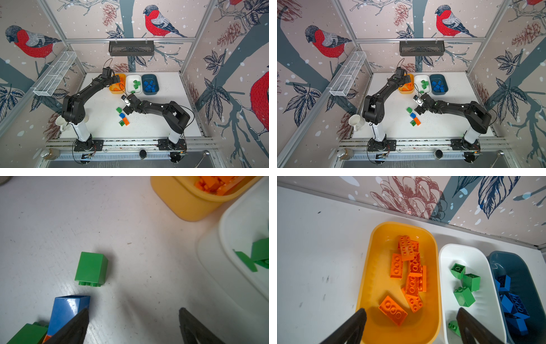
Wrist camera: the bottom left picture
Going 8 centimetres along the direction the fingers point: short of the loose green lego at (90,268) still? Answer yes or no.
No
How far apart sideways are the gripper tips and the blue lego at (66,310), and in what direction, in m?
0.081 metres left
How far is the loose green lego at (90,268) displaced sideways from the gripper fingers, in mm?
58 millimetres left
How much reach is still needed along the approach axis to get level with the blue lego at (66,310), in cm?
Approx. 1.6 centimetres
